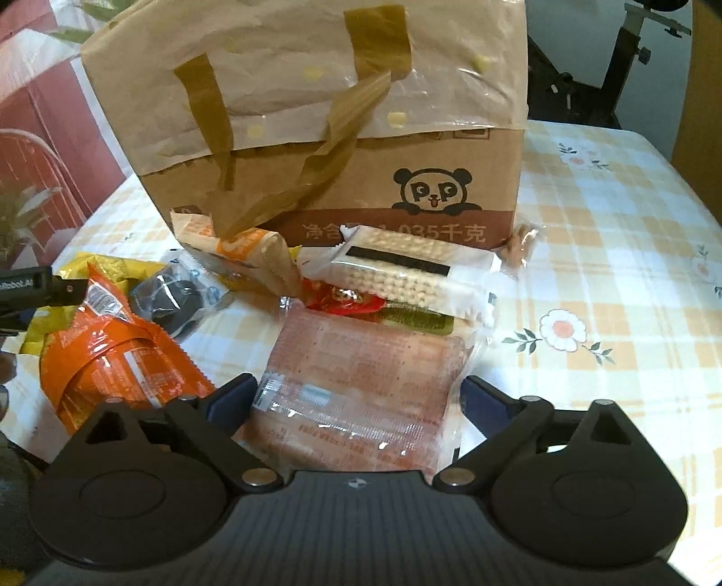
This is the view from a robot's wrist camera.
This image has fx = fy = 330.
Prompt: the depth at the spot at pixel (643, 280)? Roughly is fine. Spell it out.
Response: Seventeen centimetres

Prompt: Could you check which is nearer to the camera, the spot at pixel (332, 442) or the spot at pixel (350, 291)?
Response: The spot at pixel (332, 442)

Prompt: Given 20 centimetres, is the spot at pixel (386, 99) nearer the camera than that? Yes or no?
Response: Yes

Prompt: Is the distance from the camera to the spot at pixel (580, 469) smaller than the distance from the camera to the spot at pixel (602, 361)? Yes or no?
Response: Yes

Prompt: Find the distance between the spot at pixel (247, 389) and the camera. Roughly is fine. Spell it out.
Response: Twelve centimetres

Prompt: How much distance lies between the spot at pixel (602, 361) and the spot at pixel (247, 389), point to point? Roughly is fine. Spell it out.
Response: Eighteen centimetres

